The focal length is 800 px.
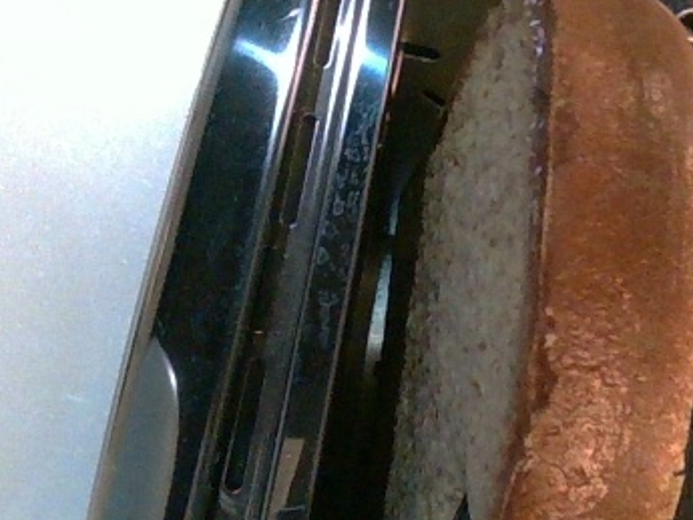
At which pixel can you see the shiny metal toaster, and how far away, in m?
[217, 346], 0.130 m

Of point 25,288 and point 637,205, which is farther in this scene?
point 25,288

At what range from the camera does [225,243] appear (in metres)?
0.137

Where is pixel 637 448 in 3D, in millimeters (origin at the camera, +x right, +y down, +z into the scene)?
(26, 17, 69)

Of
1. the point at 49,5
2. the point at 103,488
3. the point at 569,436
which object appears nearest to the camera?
the point at 569,436

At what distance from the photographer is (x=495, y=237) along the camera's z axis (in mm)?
87

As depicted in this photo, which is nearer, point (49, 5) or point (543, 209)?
point (543, 209)

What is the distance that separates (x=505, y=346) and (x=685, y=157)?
26 mm

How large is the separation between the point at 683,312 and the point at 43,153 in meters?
0.317

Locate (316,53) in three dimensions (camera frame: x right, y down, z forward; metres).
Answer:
(-0.005, -0.037, 0.152)

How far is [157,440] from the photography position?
0.125 meters

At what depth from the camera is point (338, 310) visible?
0.136 metres

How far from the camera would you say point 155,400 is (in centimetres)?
12.8

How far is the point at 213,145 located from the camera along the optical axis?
143 millimetres

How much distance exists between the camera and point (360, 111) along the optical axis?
0.489 ft

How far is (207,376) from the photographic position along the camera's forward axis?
129 millimetres

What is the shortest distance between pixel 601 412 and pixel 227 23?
111 mm

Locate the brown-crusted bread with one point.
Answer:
(587, 304)

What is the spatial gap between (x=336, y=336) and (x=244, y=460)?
2.5cm
